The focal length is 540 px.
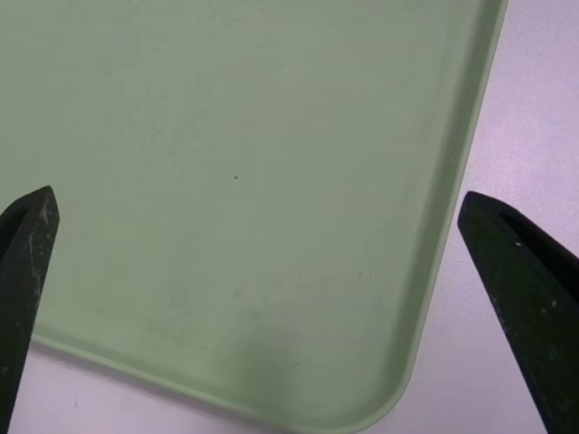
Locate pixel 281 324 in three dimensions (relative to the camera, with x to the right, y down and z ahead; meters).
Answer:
(-0.004, 0.043, 0.219)

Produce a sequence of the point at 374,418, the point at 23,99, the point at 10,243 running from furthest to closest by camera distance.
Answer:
the point at 23,99 → the point at 374,418 → the point at 10,243

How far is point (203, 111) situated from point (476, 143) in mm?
117

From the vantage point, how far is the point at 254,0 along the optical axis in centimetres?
24.5

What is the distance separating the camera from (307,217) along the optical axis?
228mm

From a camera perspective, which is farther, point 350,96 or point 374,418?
point 350,96

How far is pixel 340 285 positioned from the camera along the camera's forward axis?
0.224 meters

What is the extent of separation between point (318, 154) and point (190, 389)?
10.9 cm

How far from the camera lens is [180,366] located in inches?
8.37

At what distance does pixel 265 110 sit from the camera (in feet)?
0.773

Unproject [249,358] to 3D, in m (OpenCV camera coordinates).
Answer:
(-0.017, 0.056, 0.215)

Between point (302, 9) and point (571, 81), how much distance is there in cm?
12.0

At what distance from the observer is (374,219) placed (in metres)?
0.230

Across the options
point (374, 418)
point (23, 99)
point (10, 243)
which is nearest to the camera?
point (10, 243)

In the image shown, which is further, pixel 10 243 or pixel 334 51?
pixel 334 51

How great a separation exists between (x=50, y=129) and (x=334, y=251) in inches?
5.25

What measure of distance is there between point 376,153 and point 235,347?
100 mm

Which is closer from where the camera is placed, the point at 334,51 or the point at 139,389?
the point at 139,389

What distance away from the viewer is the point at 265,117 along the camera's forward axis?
23.5 centimetres

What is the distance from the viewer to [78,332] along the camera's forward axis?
21.2cm

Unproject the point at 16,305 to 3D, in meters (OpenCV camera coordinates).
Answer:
(-0.047, 0.016, 0.089)

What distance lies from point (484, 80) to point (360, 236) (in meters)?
0.084

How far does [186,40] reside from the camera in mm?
239
